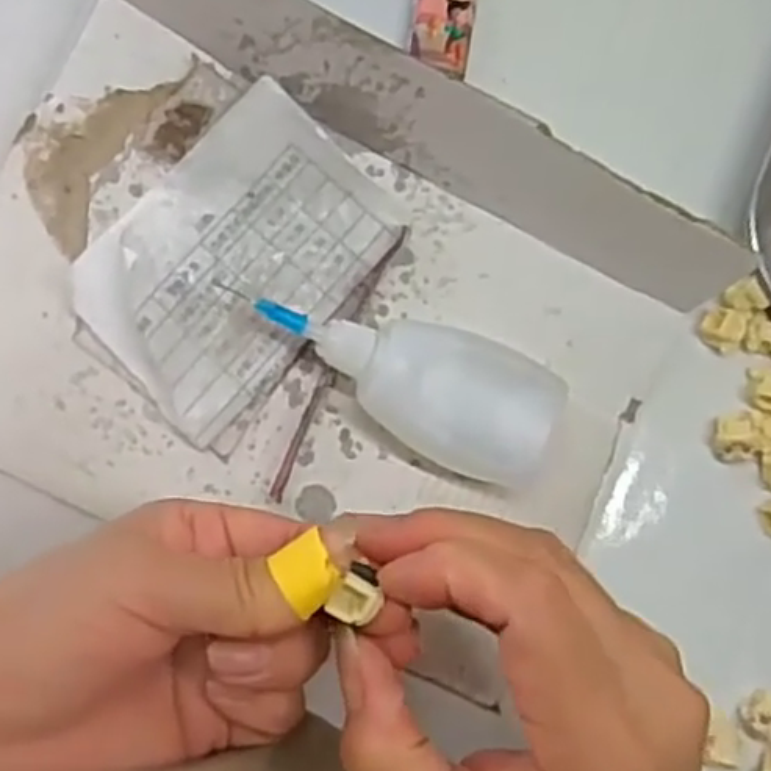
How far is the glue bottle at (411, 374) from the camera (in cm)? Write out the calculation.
Edges: (215, 284), (564, 408)
Real size ≈ 12.2 cm
Size in pixels = sqrt((564 - 215)^2 + (408 - 284)^2) = 370 px
Focal length ≈ 970 px
Distance from the camera = focal length * real size / size in pixels = 970 * 12.2 / 370 = 32.0 cm
